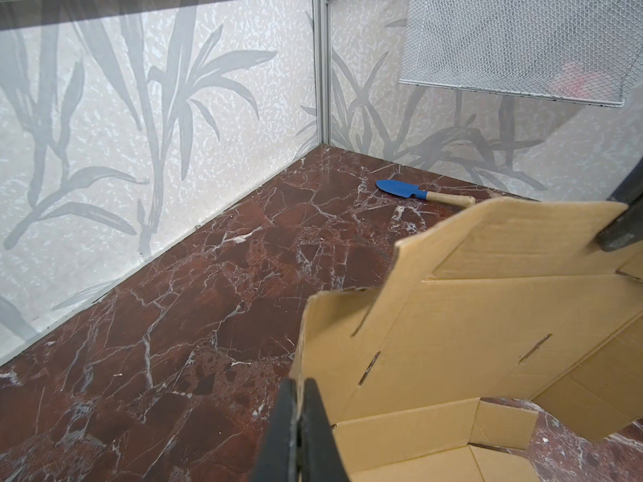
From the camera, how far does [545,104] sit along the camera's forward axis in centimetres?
56.5

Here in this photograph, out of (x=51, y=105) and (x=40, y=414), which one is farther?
(x=51, y=105)

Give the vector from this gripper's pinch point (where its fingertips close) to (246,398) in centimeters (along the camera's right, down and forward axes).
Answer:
(-8.6, 13.3, 23.8)

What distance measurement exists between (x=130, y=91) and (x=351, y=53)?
21.18 inches

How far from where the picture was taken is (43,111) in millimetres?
343

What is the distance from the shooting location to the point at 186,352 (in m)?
0.373

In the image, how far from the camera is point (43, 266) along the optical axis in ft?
1.296

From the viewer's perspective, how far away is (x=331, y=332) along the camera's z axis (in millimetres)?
129

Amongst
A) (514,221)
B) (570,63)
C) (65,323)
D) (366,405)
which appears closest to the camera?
(514,221)

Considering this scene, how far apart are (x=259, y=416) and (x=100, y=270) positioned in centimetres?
39.0

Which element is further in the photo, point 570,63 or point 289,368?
point 570,63

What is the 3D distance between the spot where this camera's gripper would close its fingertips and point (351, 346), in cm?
5.3

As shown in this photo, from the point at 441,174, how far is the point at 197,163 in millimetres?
571

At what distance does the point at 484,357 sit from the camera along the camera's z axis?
201 millimetres

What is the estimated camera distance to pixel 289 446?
6.5cm

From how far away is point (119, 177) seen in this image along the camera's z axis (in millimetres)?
445

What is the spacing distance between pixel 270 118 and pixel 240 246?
1.140ft

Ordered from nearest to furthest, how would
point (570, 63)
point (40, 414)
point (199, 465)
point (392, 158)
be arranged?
point (199, 465)
point (40, 414)
point (570, 63)
point (392, 158)

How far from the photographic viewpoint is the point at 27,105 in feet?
1.077

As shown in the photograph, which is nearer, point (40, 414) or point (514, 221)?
point (514, 221)

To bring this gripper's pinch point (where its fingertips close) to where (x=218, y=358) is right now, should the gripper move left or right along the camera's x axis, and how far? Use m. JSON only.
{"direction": "left", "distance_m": 0.136}

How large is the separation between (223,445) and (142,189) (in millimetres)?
423

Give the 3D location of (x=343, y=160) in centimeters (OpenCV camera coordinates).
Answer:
(5.9, -21.0, 76.2)

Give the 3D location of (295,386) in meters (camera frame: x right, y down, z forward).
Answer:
(-0.009, 0.044, 0.088)

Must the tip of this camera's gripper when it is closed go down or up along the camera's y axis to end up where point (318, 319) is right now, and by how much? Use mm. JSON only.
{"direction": "up", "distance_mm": 18}

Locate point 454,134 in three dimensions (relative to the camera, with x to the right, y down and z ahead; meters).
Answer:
(0.318, -0.241, 0.680)

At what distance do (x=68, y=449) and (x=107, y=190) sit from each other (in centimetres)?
34.7
